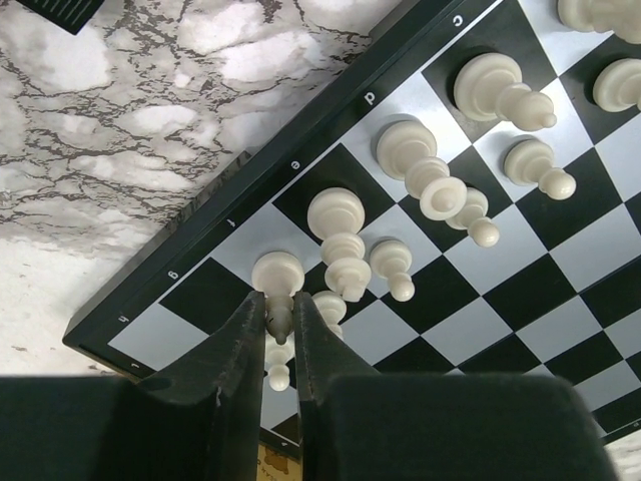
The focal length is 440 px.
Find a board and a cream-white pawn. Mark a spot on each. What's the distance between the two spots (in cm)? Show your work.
Board: at (585, 305), depth ≈ 19.4 cm
Cream-white pawn: at (529, 162), depth ≈ 14.3 cm
Gap in the image plane ≈ 7.5 cm
Depth gap = 19.4 - 14.3 = 5.1 cm
Total distance = √(gap in the image plane² + depth gap²) = √(7.5² + 5.1²) = 9.1 cm
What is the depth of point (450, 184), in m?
0.110
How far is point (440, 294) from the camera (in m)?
0.182
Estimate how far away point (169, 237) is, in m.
0.158
